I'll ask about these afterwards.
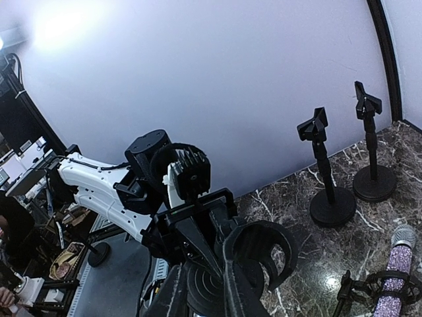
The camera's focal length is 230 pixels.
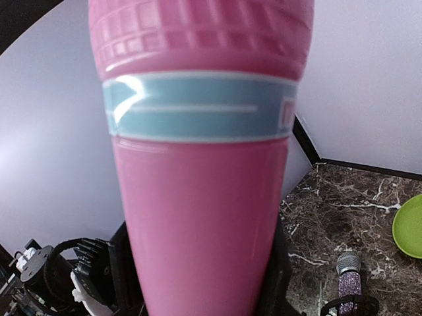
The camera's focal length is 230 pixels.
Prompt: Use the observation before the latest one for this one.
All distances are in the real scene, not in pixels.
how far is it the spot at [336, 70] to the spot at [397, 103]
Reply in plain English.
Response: Taking depth into account, the spot at [336, 70] and the spot at [397, 103] are 24.9 centimetres apart.

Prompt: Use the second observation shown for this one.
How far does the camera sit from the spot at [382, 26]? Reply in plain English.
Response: The camera sees the spot at [382, 26] at a depth of 26.2 centimetres.

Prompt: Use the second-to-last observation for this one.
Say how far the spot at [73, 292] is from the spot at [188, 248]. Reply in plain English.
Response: Between the spot at [73, 292] and the spot at [188, 248], the distance is 71.1 centimetres.

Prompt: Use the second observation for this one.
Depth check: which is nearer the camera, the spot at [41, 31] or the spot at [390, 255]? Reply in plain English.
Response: Of the spot at [390, 255] and the spot at [41, 31], the one nearer the lens is the spot at [390, 255].

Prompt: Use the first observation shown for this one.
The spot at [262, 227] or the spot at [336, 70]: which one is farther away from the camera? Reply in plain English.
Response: Of the spot at [262, 227] and the spot at [336, 70], the more remote from the camera is the spot at [336, 70].

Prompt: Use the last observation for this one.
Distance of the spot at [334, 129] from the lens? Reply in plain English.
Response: The spot at [334, 129] has a depth from the camera of 58.1 centimetres.

